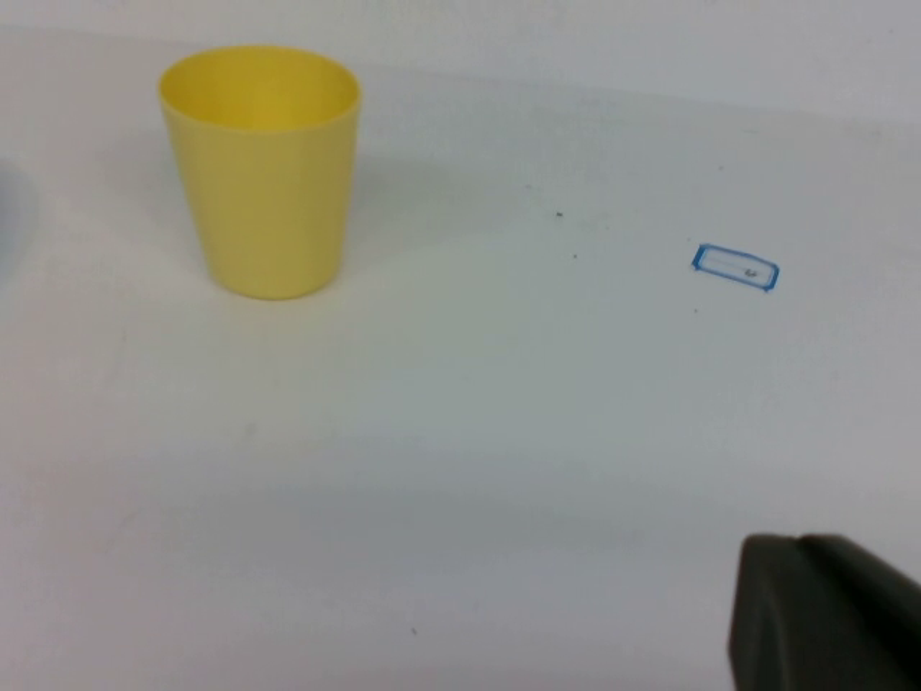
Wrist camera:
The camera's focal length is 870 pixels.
Prompt: For someone standing behind the camera and looking the same way, is the cup to their left or right?
Response: Left

Prompt: If you pull the cup toward the centre of the photo, on which side of it are you, right or left?
Response: Right

